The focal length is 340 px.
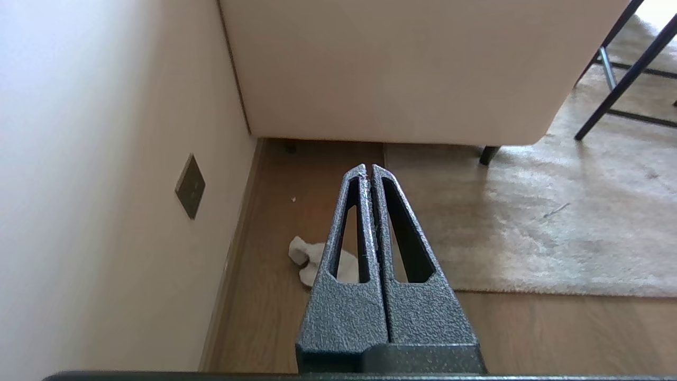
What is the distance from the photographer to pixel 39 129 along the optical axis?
29.1 centimetres

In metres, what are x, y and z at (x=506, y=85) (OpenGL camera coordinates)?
(0.414, 0.275, -0.845)

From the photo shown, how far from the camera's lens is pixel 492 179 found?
43.56 inches

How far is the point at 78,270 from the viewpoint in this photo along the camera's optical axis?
1.128ft

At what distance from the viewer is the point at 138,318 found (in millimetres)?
460

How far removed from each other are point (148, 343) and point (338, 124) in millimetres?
673

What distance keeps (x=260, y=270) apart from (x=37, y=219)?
633 millimetres

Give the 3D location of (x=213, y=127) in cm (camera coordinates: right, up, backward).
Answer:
(-25.6, 14.3, -70.2)

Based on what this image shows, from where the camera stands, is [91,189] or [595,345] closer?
[91,189]

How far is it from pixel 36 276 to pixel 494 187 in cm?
109.8

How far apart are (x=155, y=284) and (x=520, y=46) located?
2.818ft

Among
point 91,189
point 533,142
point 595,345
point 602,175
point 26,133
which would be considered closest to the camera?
point 26,133

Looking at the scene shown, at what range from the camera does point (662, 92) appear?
56.41 inches

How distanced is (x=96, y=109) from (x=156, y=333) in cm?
33.1

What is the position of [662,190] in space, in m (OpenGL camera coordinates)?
(1.041, 0.022, -1.098)

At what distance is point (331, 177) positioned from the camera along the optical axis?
1.103 metres

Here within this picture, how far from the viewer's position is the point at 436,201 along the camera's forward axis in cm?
104.4

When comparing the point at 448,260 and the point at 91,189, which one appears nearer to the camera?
the point at 91,189

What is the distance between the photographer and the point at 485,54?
780 mm

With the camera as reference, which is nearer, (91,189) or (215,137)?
(91,189)

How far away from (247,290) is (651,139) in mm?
1496

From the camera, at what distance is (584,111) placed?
1.349 meters

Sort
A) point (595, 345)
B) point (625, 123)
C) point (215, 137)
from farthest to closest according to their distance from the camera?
1. point (625, 123)
2. point (595, 345)
3. point (215, 137)
